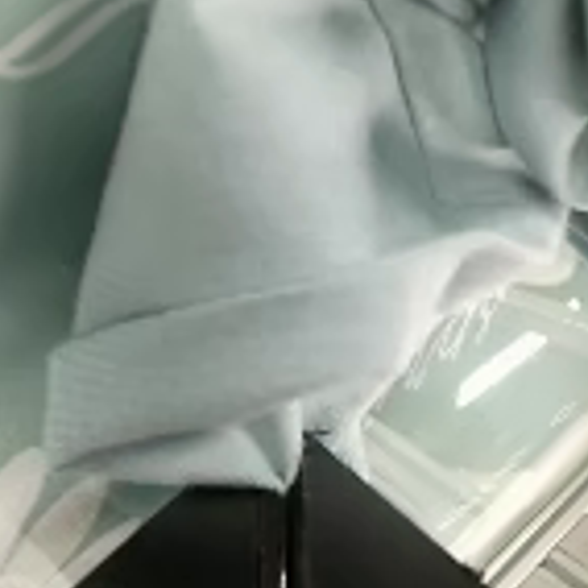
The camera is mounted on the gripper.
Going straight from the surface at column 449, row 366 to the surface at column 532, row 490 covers 16.2 centimetres.
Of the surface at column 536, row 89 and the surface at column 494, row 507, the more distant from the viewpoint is the surface at column 494, row 507.
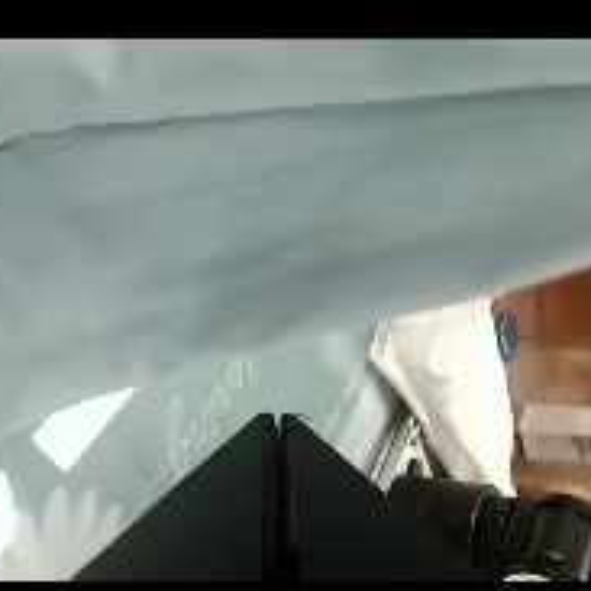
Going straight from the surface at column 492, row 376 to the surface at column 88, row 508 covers 47.3 centimetres.
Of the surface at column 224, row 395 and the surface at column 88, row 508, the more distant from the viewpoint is the surface at column 224, row 395.
